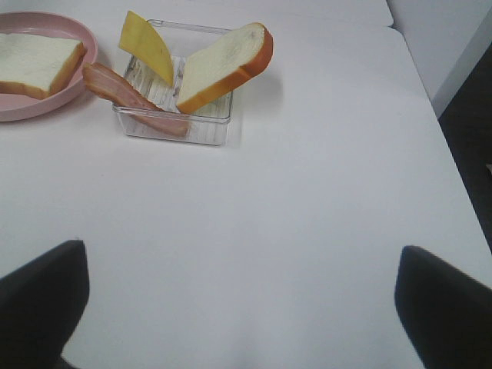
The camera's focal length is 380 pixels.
Suppose you drive the end effector forward by 1 metre. Would you still come up short of the yellow cheese slice @ [141, 40]?
[a] No
[b] Yes
=> a
Find the left/right offset of the plate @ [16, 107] relative to the tips of the gripper.
[a] right: 0.265 metres
[b] left: 0.265 metres
=> b
How far does the arm still need to advance before the fingertips are even with the bread slice @ [240, 55]?
[a] 0.361 metres
[b] 0.740 metres
=> a
